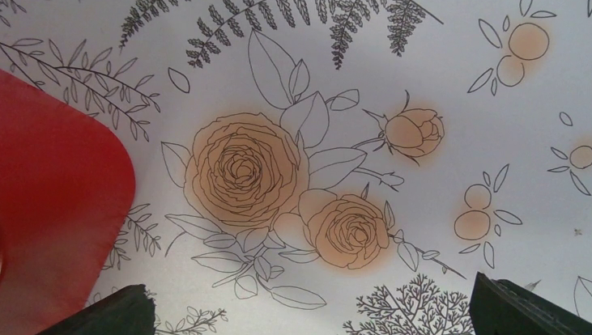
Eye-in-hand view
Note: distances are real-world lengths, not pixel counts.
Please determine how far apart the spot at pixel (296, 272) and the spot at pixel (496, 65) are.
Answer: 3.8 inches
Please determine how far apart the spot at pixel (480, 207) and the spot at pixel (356, 116) are.
Answer: 2.1 inches
Please determine how far apart the spot at pixel (278, 255) and the spot at pixel (562, 59) are.
Answer: 4.4 inches
Tell me the distance from the viewpoint to the spot at pixel (411, 241).
Answer: 4.7 inches
For this image, determine the depth of the spot at pixel (296, 272).
Answer: 4.8 inches
Tell me the distance from the camera to the spot at pixel (562, 59).
Answer: 4.2 inches
